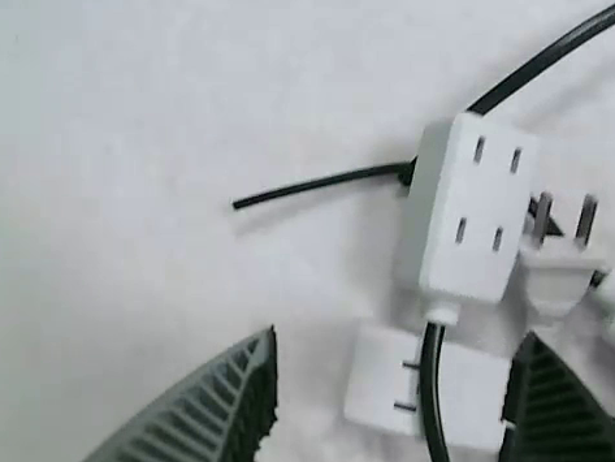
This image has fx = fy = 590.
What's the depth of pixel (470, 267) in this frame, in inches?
5.9

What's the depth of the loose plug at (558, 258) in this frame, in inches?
6.1

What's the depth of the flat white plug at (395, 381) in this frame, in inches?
6.4

